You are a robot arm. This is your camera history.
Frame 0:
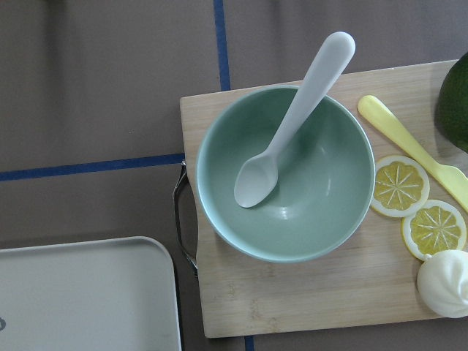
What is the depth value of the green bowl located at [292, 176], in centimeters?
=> 30.7 centimeters
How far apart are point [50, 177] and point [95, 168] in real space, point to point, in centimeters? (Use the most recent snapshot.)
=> 5.2 centimeters
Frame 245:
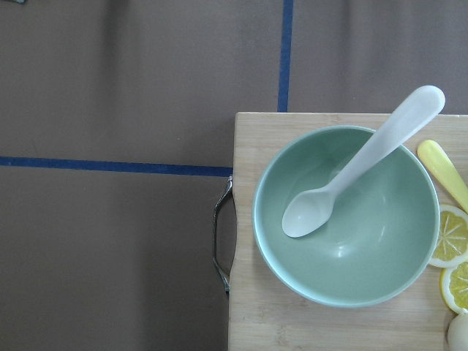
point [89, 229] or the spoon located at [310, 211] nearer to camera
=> The spoon located at [310, 211]
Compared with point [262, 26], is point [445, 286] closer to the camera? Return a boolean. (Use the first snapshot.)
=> True
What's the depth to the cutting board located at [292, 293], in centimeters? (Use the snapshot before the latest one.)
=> 32.4 centimeters
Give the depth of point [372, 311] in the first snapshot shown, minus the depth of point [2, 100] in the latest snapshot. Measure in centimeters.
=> -4.9 centimeters
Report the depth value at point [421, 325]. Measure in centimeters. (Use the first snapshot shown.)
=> 32.7 centimeters
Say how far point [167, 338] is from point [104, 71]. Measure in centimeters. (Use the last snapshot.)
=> 28.8 centimeters
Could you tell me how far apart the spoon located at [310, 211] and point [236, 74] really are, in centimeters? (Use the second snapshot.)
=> 16.0 centimeters
